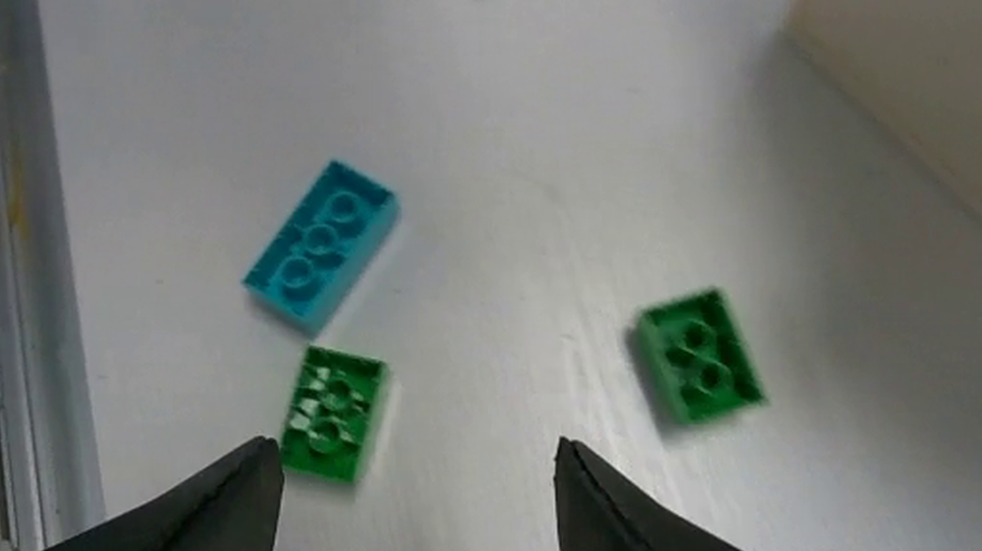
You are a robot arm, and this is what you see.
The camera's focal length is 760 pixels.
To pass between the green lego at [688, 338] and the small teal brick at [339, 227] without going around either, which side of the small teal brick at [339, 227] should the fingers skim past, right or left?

right

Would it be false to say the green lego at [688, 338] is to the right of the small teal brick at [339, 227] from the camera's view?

no

